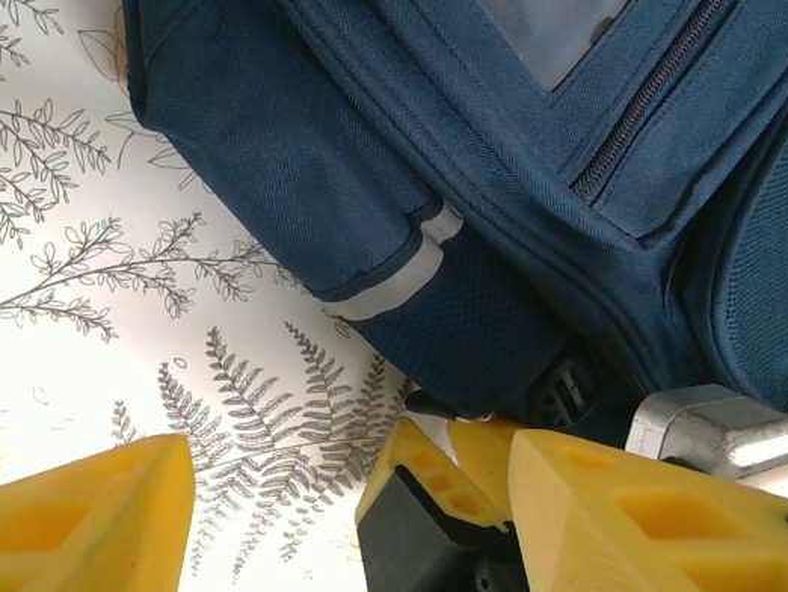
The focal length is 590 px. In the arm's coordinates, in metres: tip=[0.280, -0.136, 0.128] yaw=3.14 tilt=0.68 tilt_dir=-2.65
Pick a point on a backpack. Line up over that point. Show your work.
Backpack: at (352, 106)
Spot straight below the gripper: (142, 310)
Offset right in the image ≈ 0.045 m
Offset up in the image ≈ 0.060 m
Image right, in the arm's axes = (cos(yaw), sin(yaw)) = (cos(3.14), sin(3.14)) = (-1.000, 0.002)
Image up, in the arm's axes = (-sin(yaw), cos(yaw)) = (-0.002, -1.000)
Move = offset right × image right + offset up × image up = 0.045 × (-1.000, 0.002) + 0.060 × (-0.002, -1.000) = (-0.045, -0.060) m
Target = tip + move = (0.280, -0.136) + (-0.045, -0.060) = (0.235, -0.196) m
Distance to move = √((-0.045)² + (-0.060)²) = 0.075 m
Already lined up (within 0.02 m)? 0.075 ≥ 0.02, so no
